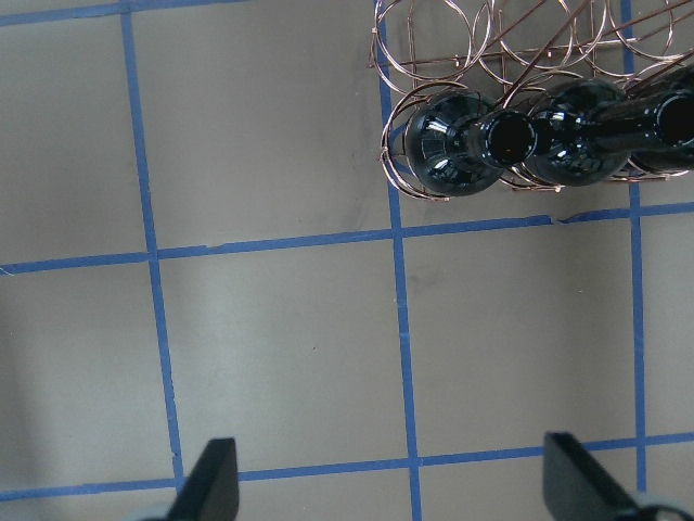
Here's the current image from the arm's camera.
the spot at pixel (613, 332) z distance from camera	510 mm
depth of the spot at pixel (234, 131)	489 mm
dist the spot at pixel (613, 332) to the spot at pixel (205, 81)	474 mm
